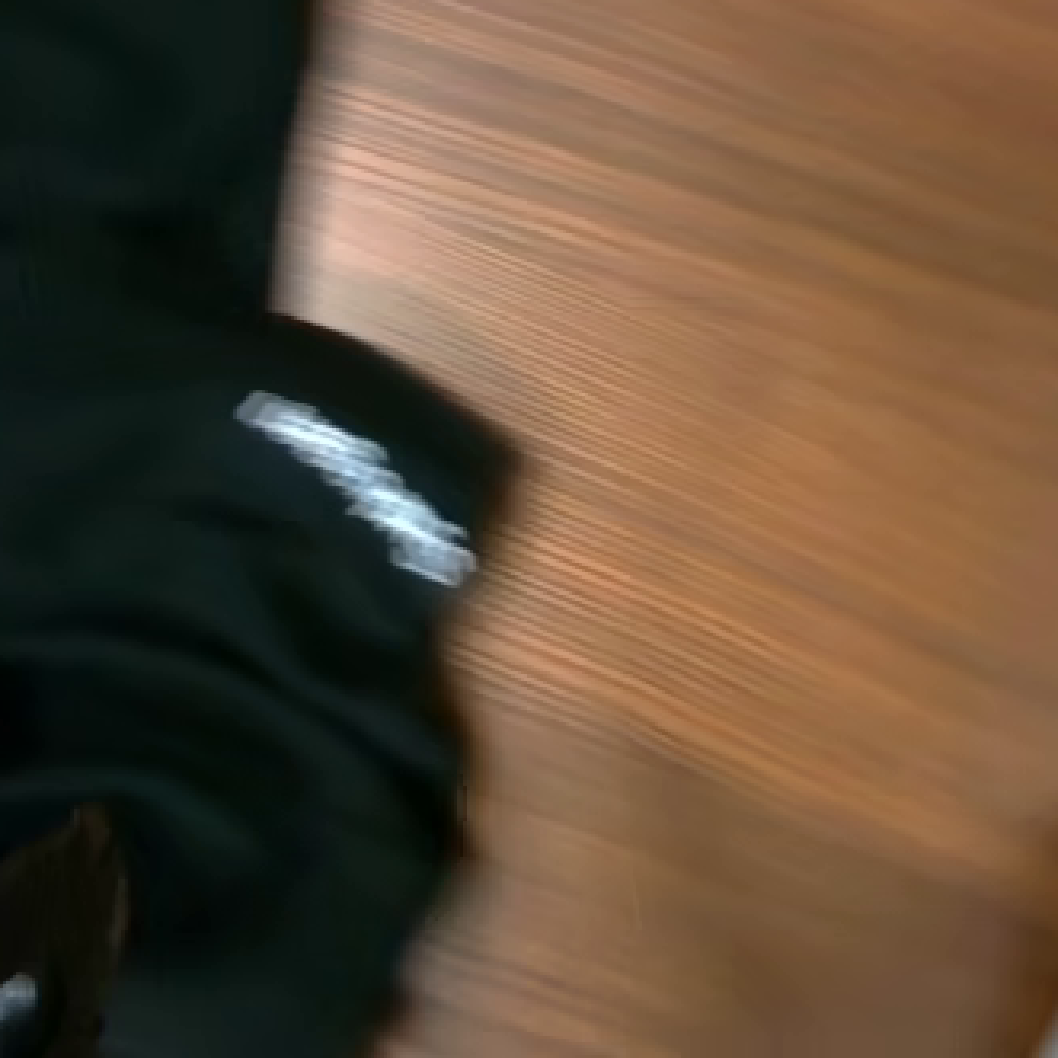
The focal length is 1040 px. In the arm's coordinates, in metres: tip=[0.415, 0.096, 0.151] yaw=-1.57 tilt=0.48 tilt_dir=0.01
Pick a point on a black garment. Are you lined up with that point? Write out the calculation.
Black garment: pixel (1, 592)
Where the gripper would land: (630, 637)
Error right in the picture ≈ -0.132 m
Error up in the picture ≈ 0.012 m
Picture right, in the arm's axes = (cos(yaw), sin(yaw)) = (cos(-1.57), sin(-1.57)) = (0.001, -1.000)
Picture up, in the arm's axes = (-sin(yaw), cos(yaw)) = (1.000, 0.001)
Move = error right × picture right + error up × picture up = -0.132 × (0.001, -1.000) + 0.012 × (1.000, 0.001) = (0.012, 0.132) m
New position = tip + move = (0.415, 0.096) + (0.012, 0.132) = (0.427, 0.228) m
Distance to move = √(0.012² + 0.132²) = 0.133 m
Lined up (within 0.02 m)? 0.133 ≥ 0.02, so no
